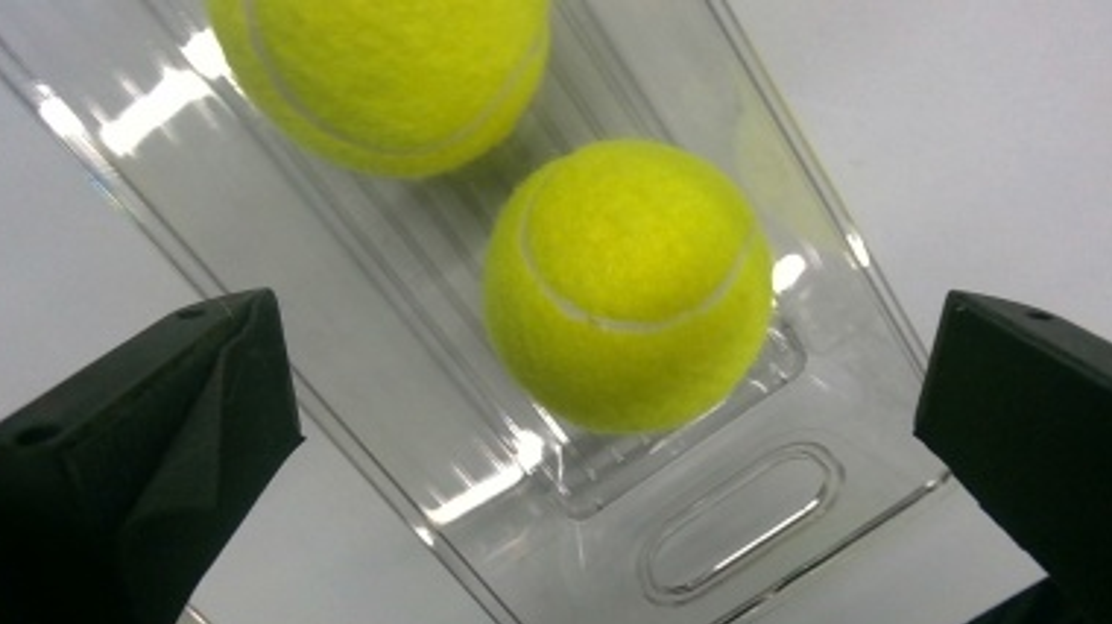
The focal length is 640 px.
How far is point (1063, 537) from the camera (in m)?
0.071
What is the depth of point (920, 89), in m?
0.178
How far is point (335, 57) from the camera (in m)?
0.105
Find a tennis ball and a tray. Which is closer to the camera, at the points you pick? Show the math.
Tennis ball: at (627, 288), depth ≈ 11.4 cm
Tray: at (618, 543), depth ≈ 20.9 cm
Comparison: 11.4 < 20.9
Closer: tennis ball
